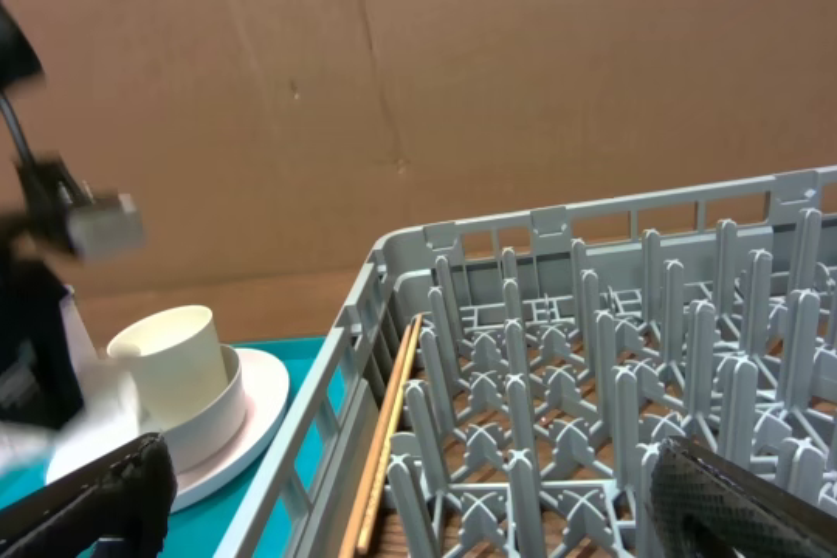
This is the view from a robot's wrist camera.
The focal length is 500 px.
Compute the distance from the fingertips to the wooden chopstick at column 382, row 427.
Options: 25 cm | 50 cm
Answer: 25 cm
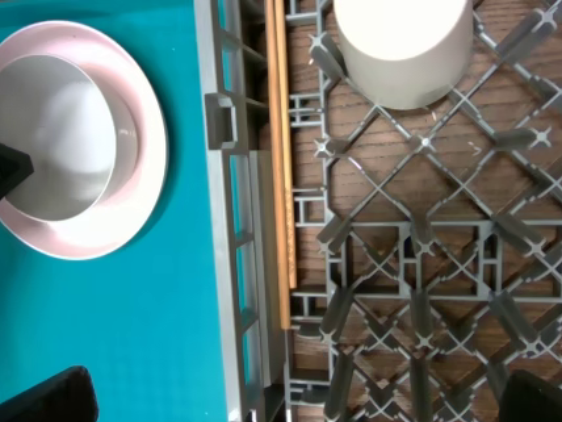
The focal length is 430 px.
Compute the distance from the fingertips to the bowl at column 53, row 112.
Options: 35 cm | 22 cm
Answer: 35 cm
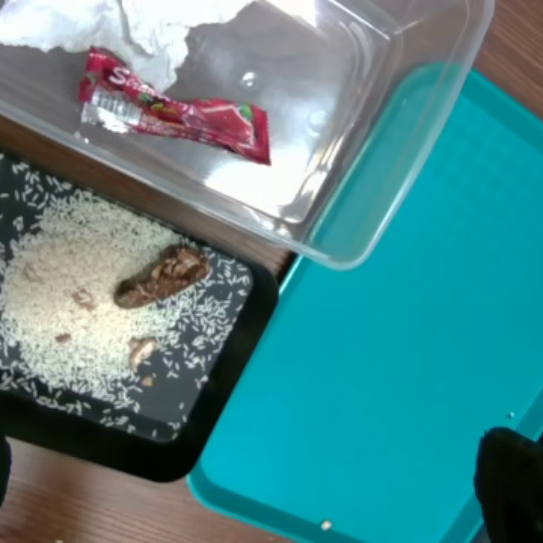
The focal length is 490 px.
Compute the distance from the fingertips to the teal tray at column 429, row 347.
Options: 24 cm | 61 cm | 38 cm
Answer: 38 cm
